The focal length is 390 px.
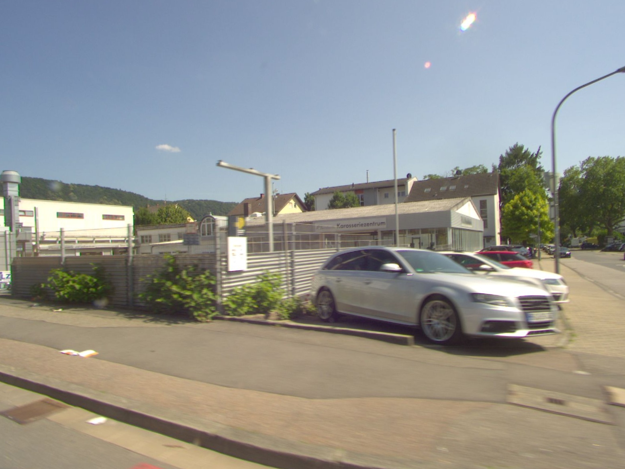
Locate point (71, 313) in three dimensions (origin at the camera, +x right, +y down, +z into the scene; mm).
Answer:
(-5062, 1588, 8081)

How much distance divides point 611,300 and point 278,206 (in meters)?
69.7

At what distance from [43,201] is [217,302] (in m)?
66.6

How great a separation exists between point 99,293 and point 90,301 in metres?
0.51

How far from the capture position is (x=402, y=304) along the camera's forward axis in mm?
5935

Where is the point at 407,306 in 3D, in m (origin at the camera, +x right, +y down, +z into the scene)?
(1.40, 1.03, 5.86)

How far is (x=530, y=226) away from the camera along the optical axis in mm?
53159

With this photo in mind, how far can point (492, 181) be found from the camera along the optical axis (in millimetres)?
62220

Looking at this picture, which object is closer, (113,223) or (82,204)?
(82,204)

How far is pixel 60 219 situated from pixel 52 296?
62539 millimetres

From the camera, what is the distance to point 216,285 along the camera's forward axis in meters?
6.84

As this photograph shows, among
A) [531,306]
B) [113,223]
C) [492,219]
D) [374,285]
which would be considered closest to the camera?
[531,306]

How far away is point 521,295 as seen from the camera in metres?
5.02

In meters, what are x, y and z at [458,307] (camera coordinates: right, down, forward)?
(1.85, 0.89, 5.06)

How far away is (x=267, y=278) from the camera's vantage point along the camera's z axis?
8.03 metres

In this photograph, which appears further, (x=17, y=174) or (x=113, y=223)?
(x=113, y=223)

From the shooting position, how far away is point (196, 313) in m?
6.61

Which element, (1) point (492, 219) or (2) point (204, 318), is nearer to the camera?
(2) point (204, 318)

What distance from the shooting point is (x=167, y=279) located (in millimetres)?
7508

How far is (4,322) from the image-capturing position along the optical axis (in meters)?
7.46

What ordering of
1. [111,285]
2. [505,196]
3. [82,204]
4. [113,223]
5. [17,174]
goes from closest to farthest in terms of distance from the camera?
[111,285] < [17,174] < [82,204] < [113,223] < [505,196]

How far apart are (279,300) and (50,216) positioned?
66.9 meters

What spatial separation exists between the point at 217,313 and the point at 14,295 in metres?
7.30
